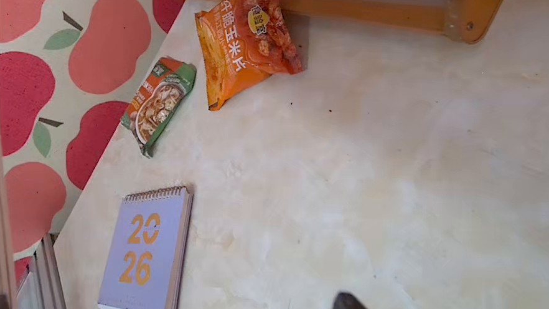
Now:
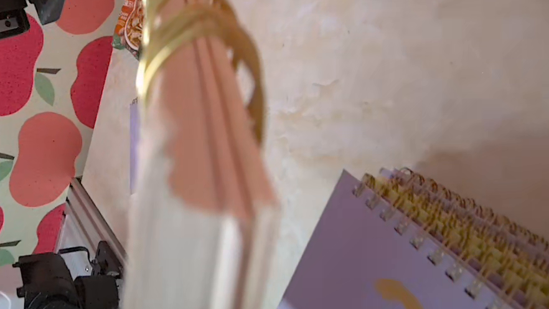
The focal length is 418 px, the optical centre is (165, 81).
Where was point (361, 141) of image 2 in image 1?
out of view
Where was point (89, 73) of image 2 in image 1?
[91, 134]
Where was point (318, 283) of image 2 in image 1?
out of view
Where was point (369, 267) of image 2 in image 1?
out of view
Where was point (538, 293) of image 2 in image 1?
out of view
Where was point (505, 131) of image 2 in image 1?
out of view
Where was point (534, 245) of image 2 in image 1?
out of view
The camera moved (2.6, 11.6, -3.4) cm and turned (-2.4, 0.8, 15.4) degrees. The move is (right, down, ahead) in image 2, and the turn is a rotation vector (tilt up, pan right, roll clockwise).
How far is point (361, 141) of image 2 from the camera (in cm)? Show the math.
In image 1: out of view, so can't triangulate
Estimated depth ≈ 32.3 cm
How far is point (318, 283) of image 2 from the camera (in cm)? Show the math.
In image 1: out of view, so can't triangulate
Estimated depth ≈ 22.7 cm
